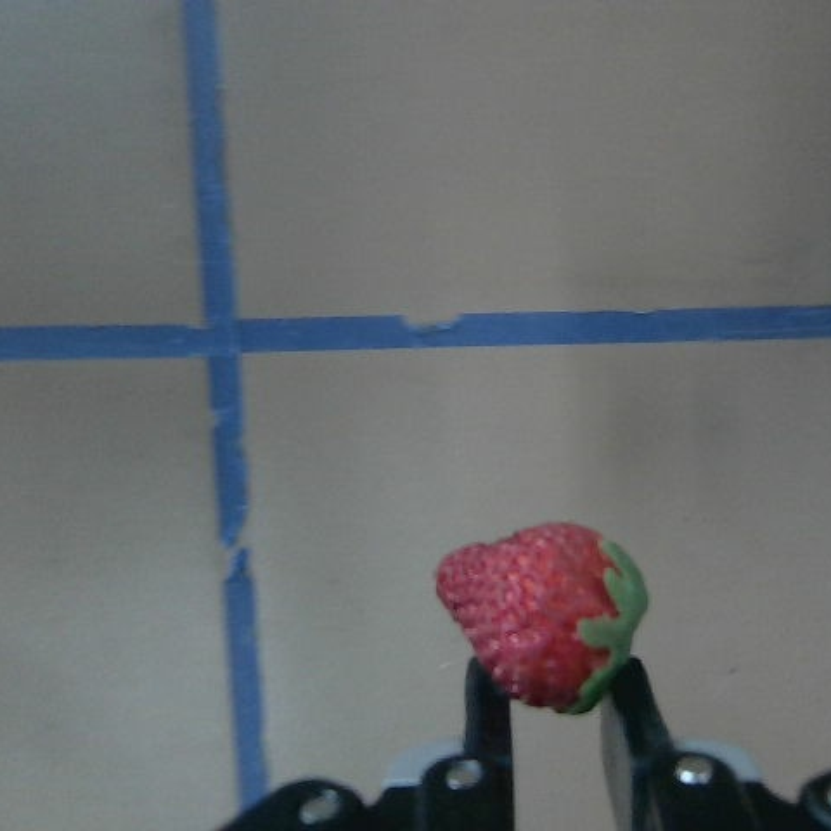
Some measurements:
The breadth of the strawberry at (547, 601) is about 34 mm.
